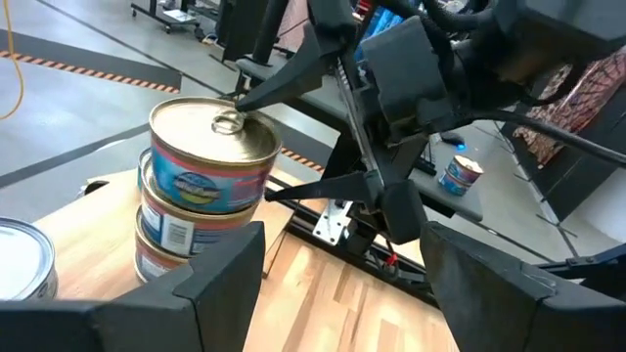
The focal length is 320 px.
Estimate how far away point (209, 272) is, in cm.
6.8
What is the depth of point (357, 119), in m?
0.228
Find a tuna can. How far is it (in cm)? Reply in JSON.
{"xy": [216, 143], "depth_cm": 19.8}
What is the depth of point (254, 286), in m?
0.093
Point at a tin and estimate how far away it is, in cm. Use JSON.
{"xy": [183, 230], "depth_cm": 20.4}
